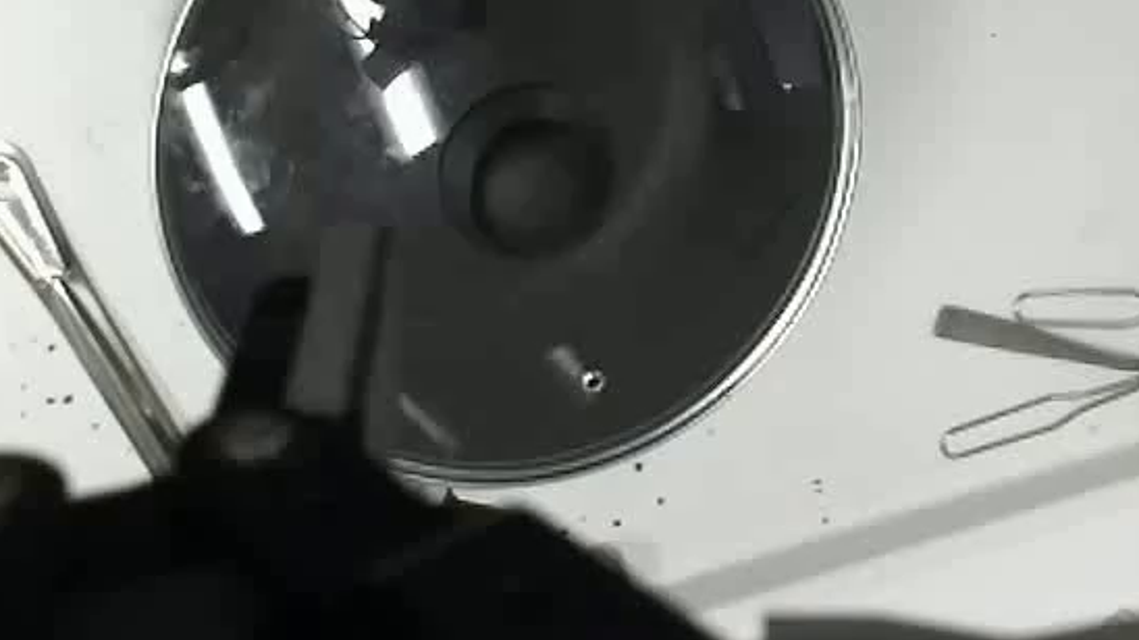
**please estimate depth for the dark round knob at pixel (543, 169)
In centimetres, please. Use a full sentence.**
Seen from the camera, the dark round knob at pixel (543, 169) lies at a depth of 52.2cm.

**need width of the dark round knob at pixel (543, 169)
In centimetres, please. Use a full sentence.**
The dark round knob at pixel (543, 169) is approximately 4.8cm in width.

